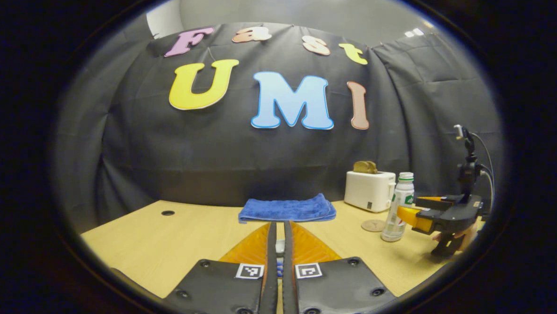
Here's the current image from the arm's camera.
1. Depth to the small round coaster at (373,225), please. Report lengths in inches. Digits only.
14.7
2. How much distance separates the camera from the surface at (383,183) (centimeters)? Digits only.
44.5
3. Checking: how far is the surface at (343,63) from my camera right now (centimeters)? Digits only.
71.4
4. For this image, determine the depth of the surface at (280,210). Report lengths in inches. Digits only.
20.5
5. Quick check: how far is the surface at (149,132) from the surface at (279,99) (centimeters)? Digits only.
65.8
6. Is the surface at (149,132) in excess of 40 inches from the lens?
no
